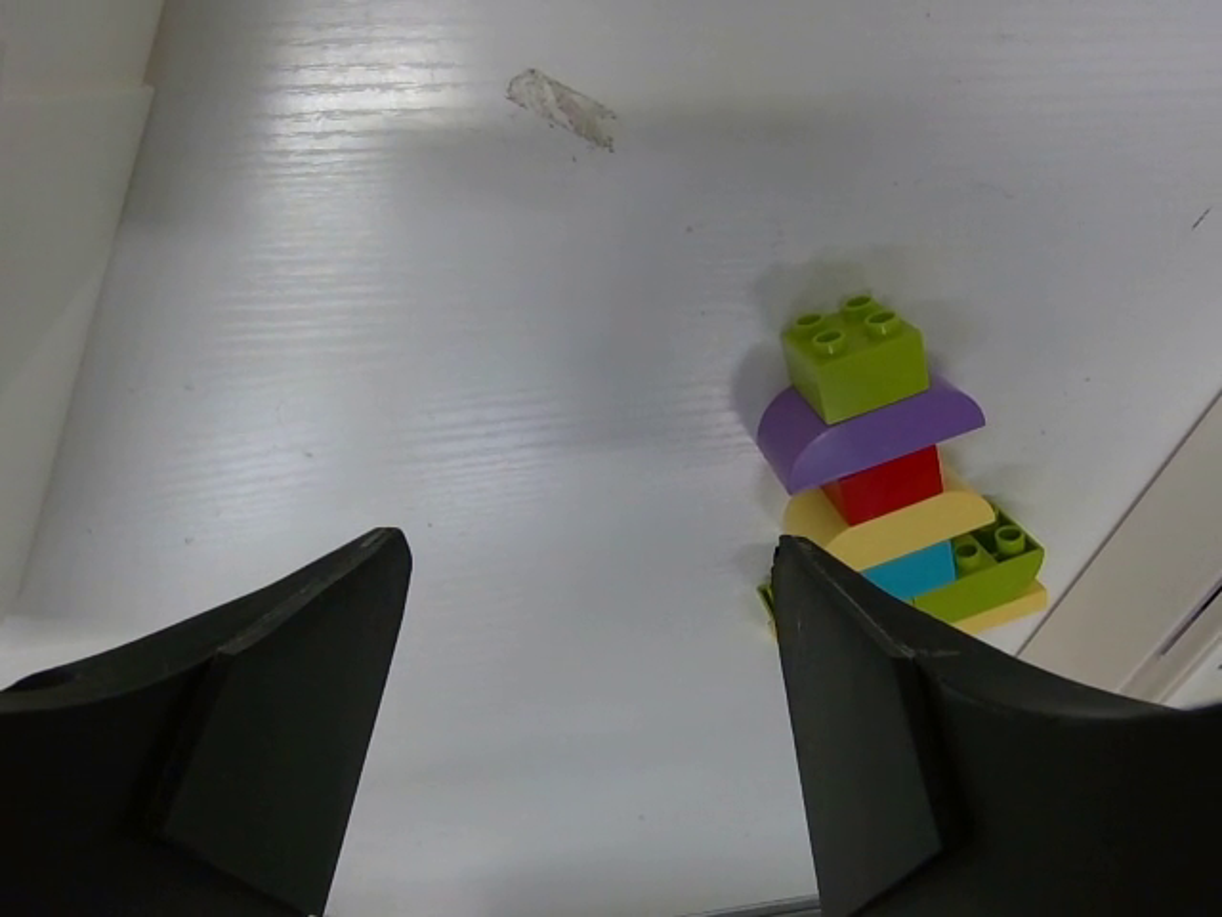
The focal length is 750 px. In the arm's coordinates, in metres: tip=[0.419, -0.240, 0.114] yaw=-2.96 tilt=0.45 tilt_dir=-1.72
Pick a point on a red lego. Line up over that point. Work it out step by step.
Red lego: at (902, 482)
Where the gripper would land: (546, 381)
Gap right in the picture ≈ 0.107 m
Gap up in the picture ≈ -0.027 m
Picture right, in the arm's axes = (cos(yaw), sin(yaw)) = (cos(-2.96), sin(-2.96)) = (-0.984, -0.181)
Picture up, in the arm's axes = (-sin(yaw), cos(yaw)) = (0.181, -0.984)
Move = gap right * picture right + gap up * picture up = 0.107 * (-0.984, -0.181) + (-0.027) * (0.181, -0.984) = (-0.110, 0.007) m
New position = tip + move = (0.419, -0.240) + (-0.110, 0.007) = (0.309, -0.233) m
Distance to move = sqrt((-0.110)^2 + 0.007^2) = 0.110 m
Lined up to begin with (within 0.02 m)? 0.110 >= 0.02, so no
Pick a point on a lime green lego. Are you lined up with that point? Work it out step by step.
Lime green lego: at (854, 362)
Where the gripper would land: (546, 381)
Gap right in the picture ≈ 0.084 m
Gap up in the picture ≈ 0.014 m
Picture right, in the arm's axes = (cos(yaw), sin(yaw)) = (cos(-2.96), sin(-2.96)) = (-0.984, -0.181)
Picture up, in the arm's axes = (-sin(yaw), cos(yaw)) = (0.181, -0.984)
Move = gap right * picture right + gap up * picture up = 0.084 * (-0.984, -0.181) + 0.014 * (0.181, -0.984) = (-0.080, -0.029) m
New position = tip + move = (0.419, -0.240) + (-0.080, -0.029) = (0.339, -0.269) m
Distance to move = sqrt((-0.080)^2 + (-0.029)^2) = 0.085 m
Lined up (within 0.02 m)? 0.085 >= 0.02, so no
